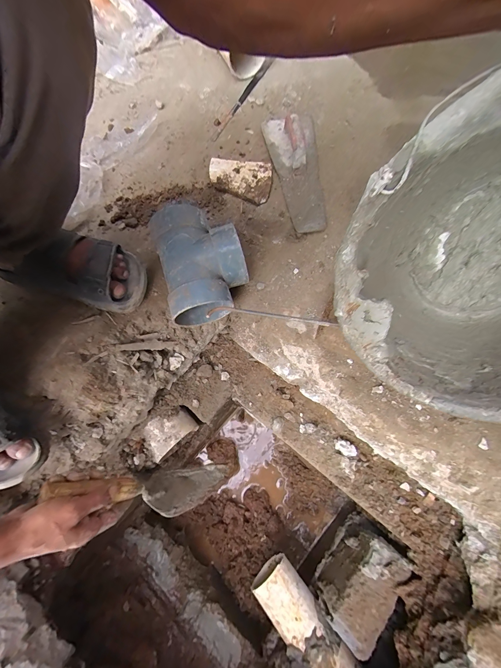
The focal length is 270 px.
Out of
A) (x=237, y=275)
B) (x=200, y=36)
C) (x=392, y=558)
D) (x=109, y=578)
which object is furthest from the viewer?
(x=109, y=578)

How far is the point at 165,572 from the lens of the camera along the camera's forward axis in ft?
2.01

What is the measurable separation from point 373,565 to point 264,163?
2.514 ft

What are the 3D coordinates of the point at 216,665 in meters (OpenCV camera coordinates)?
(-0.069, 0.679, 0.552)

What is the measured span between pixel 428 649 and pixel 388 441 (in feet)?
0.93

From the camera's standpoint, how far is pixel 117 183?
0.55 m

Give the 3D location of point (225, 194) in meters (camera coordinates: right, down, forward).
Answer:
(-0.050, -0.272, 0.524)

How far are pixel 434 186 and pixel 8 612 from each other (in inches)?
29.42

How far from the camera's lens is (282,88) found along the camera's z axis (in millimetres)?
618

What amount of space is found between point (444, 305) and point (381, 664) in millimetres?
649

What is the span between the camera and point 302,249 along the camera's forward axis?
48.4 centimetres

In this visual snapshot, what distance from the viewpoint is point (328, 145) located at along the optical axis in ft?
1.82

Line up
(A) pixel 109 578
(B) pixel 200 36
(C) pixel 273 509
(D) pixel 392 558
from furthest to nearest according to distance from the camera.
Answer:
1. (C) pixel 273 509
2. (A) pixel 109 578
3. (D) pixel 392 558
4. (B) pixel 200 36

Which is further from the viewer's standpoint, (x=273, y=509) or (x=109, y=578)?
(x=273, y=509)

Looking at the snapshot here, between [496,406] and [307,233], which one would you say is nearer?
[496,406]

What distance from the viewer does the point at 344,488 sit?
0.52 m

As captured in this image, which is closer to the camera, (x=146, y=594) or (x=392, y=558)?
(x=392, y=558)

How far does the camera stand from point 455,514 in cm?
45.5

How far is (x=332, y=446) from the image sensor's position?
1.782 ft

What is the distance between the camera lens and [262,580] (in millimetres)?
549

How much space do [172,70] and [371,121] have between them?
1.582 feet

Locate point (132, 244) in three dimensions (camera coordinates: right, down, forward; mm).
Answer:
(-222, -169, 508)

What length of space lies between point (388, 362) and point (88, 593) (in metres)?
0.74
